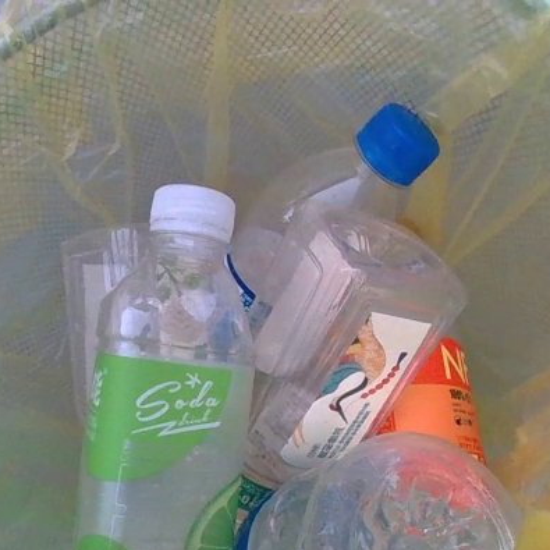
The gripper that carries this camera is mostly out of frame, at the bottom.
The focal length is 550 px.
The camera sees the green-labelled soda bottle at (159, 458) at a depth of 178 mm.
The left/right displacement of the green-labelled soda bottle at (159, 458) relative to the tool tip is 28 mm left.
